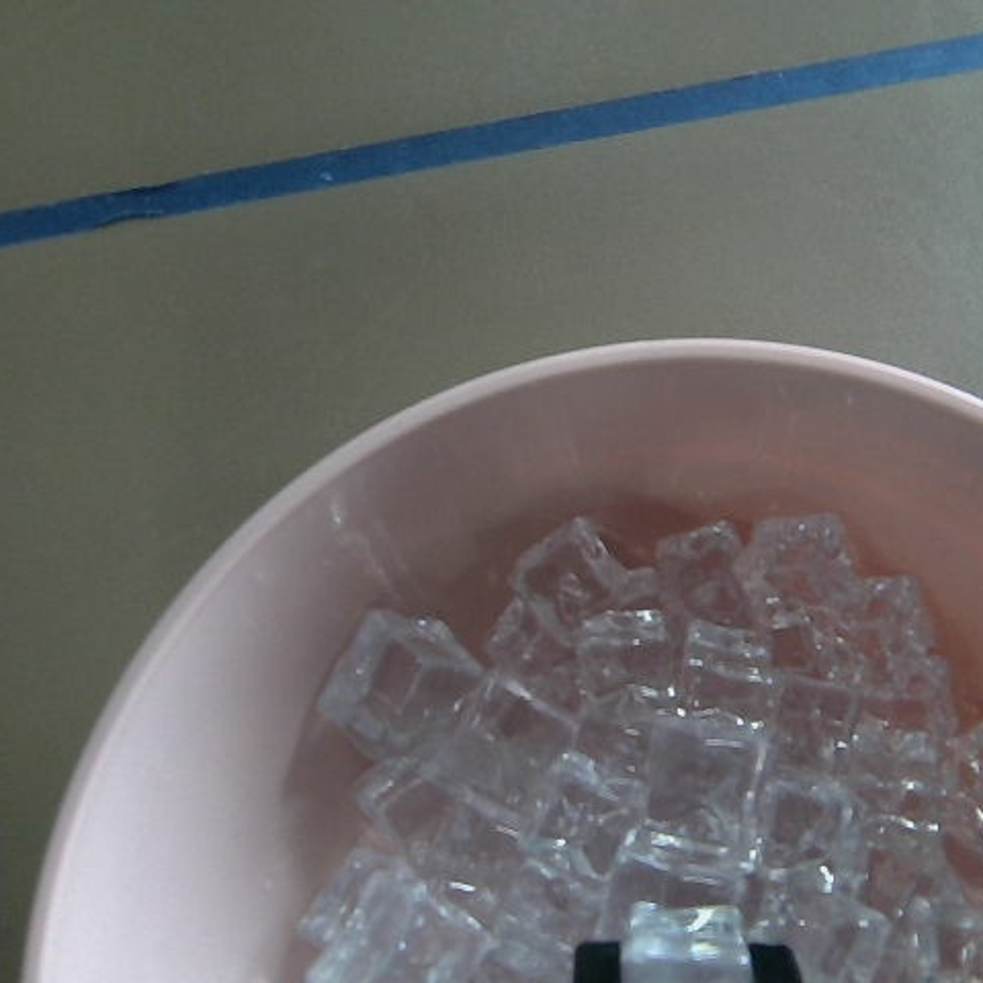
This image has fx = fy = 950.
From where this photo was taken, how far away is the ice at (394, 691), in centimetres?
20 cm.

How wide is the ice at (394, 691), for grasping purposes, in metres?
0.03 m.

